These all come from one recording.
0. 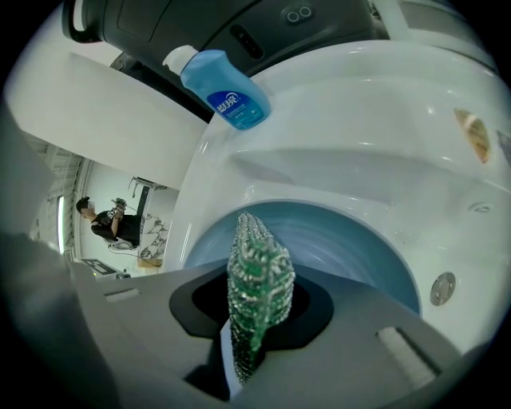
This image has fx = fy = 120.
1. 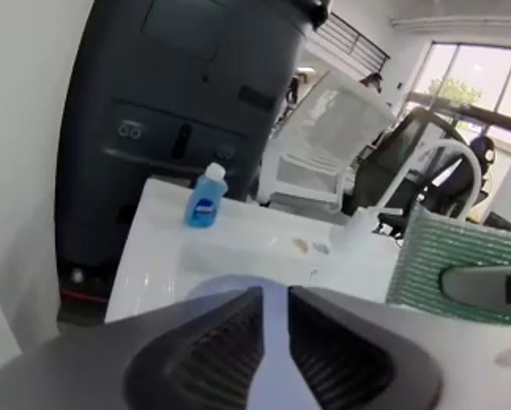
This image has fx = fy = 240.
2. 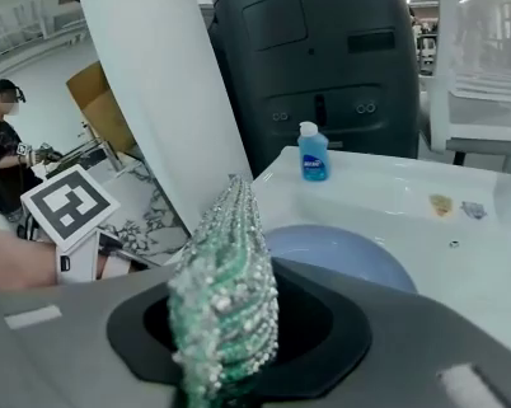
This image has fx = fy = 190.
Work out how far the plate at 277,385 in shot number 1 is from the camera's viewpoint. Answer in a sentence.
The z-distance from the camera to the plate at 277,385 in shot number 1 is 227 millimeters.

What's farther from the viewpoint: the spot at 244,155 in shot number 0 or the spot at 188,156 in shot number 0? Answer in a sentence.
Comparing the spot at 244,155 in shot number 0 with the spot at 188,156 in shot number 0, the object at greater depth is the spot at 188,156 in shot number 0.

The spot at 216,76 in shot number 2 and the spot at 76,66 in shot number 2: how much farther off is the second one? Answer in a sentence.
The additional distance from the camera to the spot at 76,66 in shot number 2, beyond the spot at 216,76 in shot number 2, is 1218 millimeters.

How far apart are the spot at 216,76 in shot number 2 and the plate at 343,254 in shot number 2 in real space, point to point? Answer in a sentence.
From the spot at 216,76 in shot number 2 to the plate at 343,254 in shot number 2 it is 502 millimeters.

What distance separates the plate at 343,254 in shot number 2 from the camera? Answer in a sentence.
The z-distance from the camera to the plate at 343,254 in shot number 2 is 251 millimeters.

